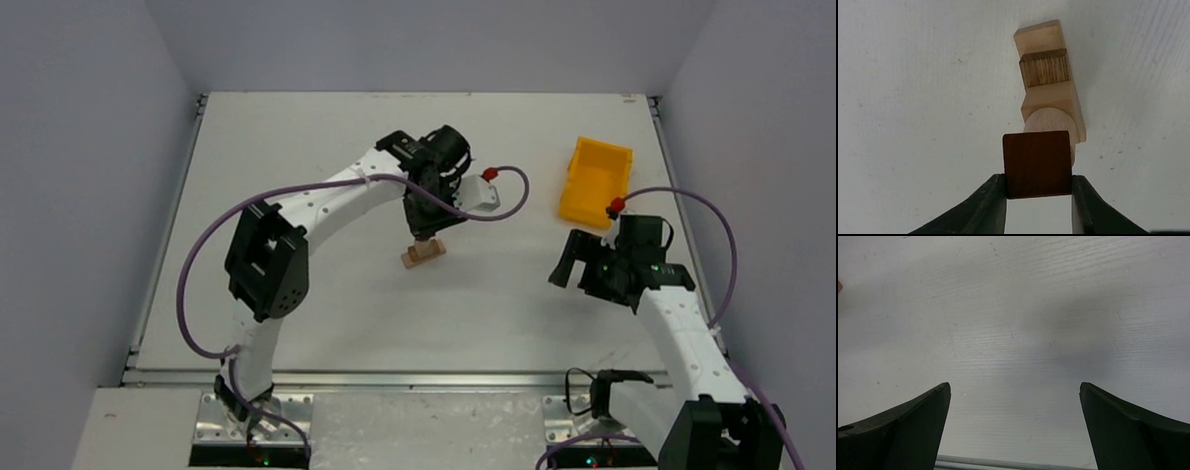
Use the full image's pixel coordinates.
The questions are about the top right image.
Determine whether the dark reddish-brown block @ <1039, 164> is wider than 5 cm. Return JSON.
=> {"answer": false}
How far from the camera would you say the dark reddish-brown block @ <1039, 164> is in cm? Round it. Return JSON.
=> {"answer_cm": 15}
